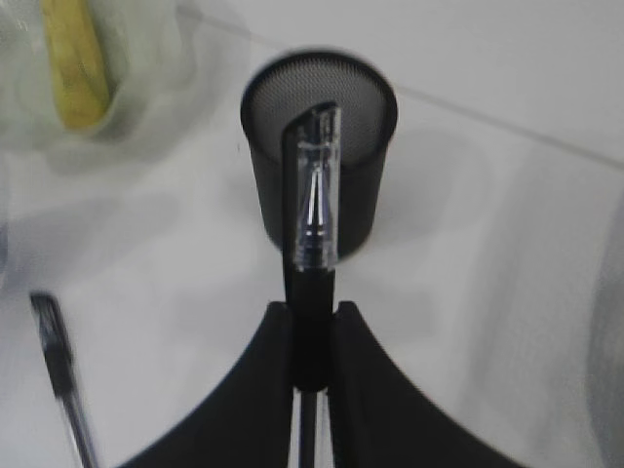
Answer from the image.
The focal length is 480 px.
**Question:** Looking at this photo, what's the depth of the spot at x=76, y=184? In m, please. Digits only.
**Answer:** 0.358

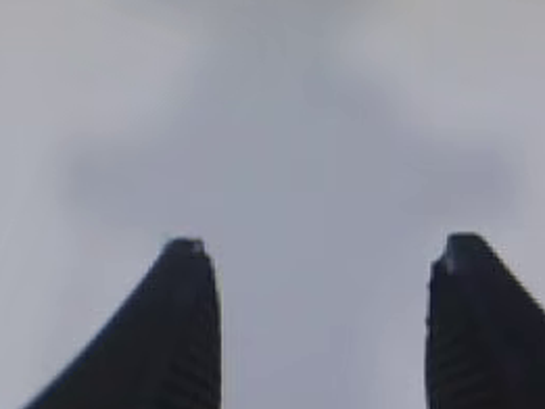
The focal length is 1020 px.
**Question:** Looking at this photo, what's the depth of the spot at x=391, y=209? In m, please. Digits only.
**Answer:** 0.399

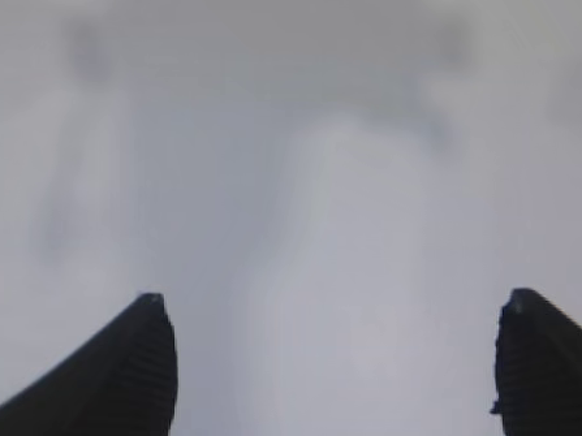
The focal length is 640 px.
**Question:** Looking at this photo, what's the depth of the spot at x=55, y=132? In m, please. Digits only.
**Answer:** 0.276

